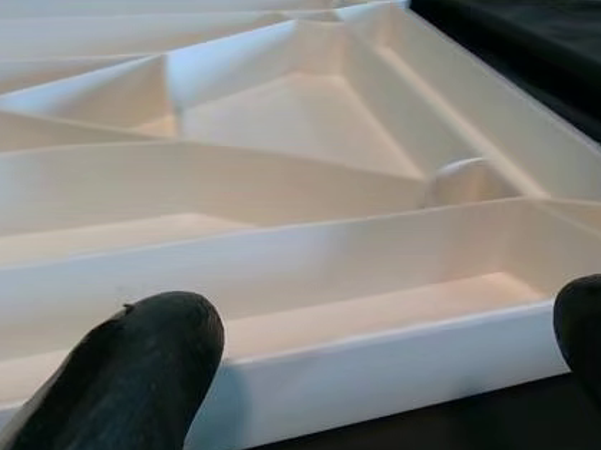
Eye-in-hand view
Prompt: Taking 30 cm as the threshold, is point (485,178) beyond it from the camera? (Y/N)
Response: N

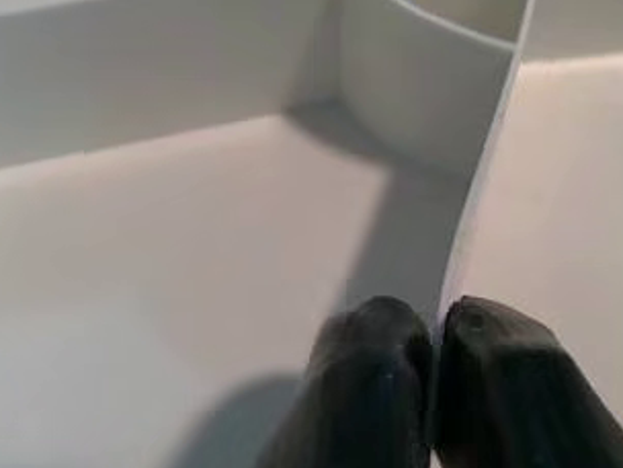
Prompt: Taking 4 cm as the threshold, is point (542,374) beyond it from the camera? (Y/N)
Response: Y

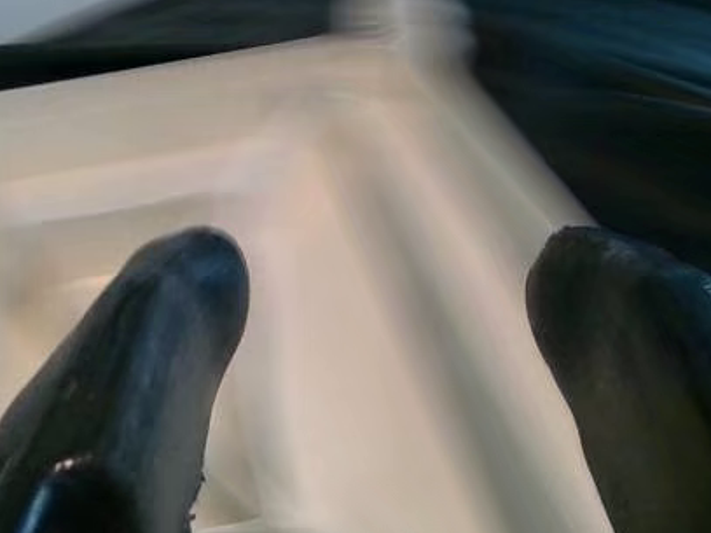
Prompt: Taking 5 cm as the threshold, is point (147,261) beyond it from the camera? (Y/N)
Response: Y

